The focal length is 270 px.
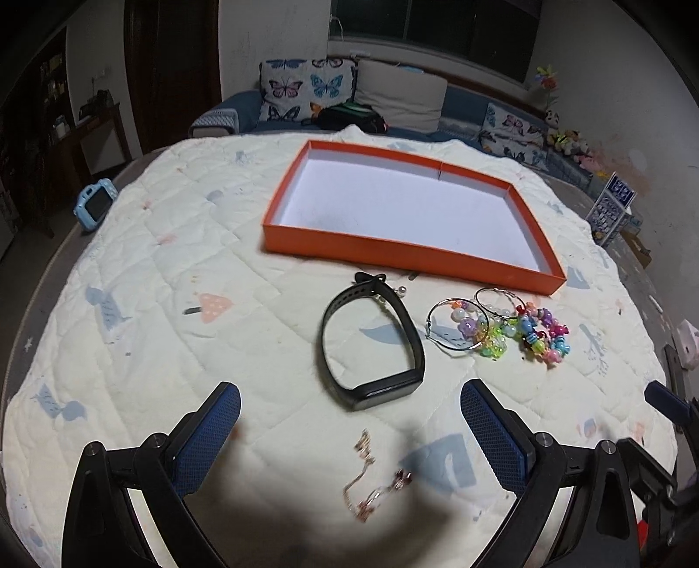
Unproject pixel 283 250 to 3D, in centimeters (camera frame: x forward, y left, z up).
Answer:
(21.8, 5.6, 4.5)

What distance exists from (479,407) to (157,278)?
0.26m

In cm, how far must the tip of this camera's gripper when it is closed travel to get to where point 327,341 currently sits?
5.3

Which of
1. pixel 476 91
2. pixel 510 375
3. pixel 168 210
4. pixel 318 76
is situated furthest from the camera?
pixel 476 91

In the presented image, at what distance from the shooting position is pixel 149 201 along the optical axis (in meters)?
0.27

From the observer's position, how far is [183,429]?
0.07m

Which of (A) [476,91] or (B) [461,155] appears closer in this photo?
(B) [461,155]

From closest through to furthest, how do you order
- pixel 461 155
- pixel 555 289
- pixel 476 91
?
pixel 555 289 < pixel 461 155 < pixel 476 91

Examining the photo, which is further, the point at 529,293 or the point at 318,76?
the point at 318,76

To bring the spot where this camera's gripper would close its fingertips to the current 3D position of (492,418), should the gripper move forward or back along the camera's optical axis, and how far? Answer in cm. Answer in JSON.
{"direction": "back", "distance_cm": 5.0}

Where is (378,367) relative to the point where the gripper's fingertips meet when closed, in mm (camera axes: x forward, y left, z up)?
(42, -19, -7)

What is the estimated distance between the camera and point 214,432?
0.08 meters

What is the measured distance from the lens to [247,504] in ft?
0.37

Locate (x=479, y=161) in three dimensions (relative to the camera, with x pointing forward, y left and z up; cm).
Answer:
(40.8, -24.1, 26.5)

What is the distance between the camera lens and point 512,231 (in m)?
0.29

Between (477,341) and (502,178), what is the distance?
36.0 centimetres

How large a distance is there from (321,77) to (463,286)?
1736mm

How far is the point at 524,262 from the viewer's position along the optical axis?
0.26m

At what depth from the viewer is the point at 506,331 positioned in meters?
0.20

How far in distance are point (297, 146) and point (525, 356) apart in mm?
409

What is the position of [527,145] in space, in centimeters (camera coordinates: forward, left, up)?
(144.7, -134.7, 120.7)

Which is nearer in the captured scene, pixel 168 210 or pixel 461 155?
pixel 168 210

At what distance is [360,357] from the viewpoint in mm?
176

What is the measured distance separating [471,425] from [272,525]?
0.391 feet

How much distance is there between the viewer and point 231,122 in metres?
0.99

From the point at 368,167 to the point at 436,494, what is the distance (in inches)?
14.20

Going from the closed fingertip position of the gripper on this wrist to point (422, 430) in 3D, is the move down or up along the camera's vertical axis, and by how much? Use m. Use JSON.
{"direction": "down", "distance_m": 0.044}
